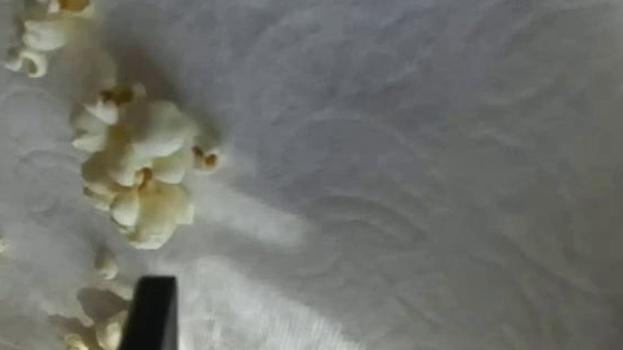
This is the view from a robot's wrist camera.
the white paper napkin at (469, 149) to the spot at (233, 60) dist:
2.2 inches
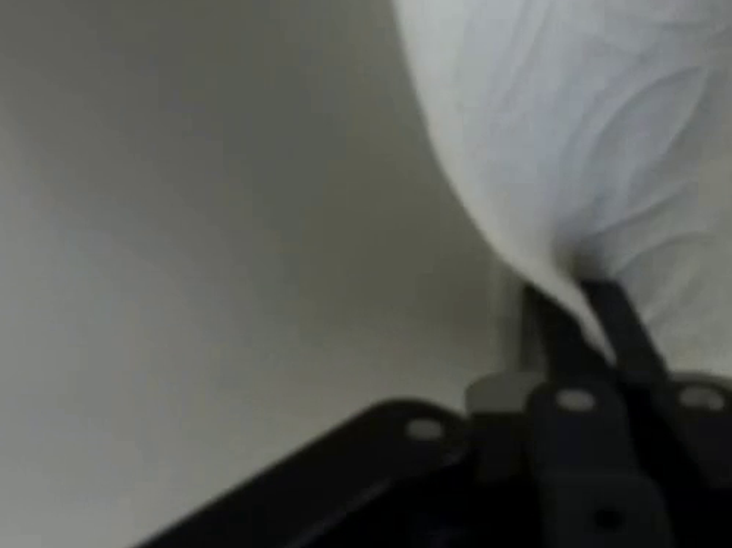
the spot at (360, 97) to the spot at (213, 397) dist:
2.1 inches
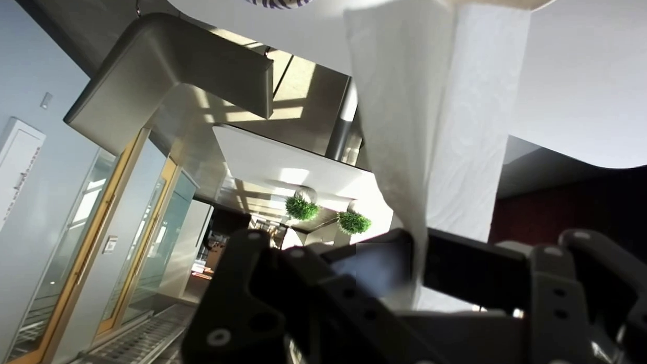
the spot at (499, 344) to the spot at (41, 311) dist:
167.2 inches
